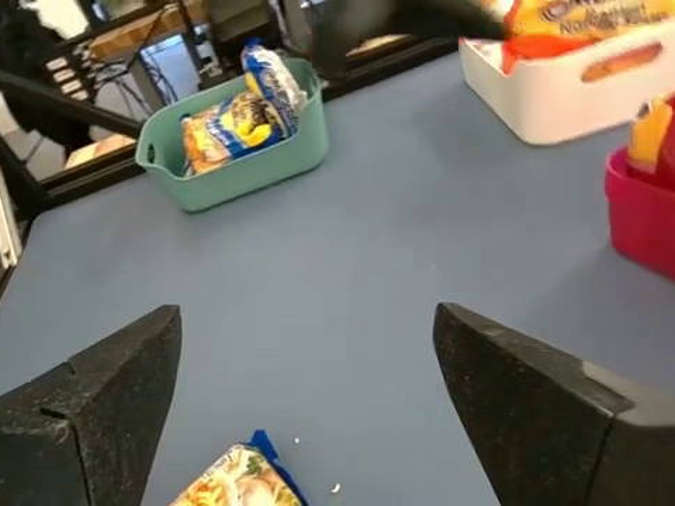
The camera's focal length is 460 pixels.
### Give me the width of the packet located at x=236, y=128, please. Give it in meters.
0.106

### Depth estimate for the packet located at x=236, y=128, please. Give it in meters.
0.473

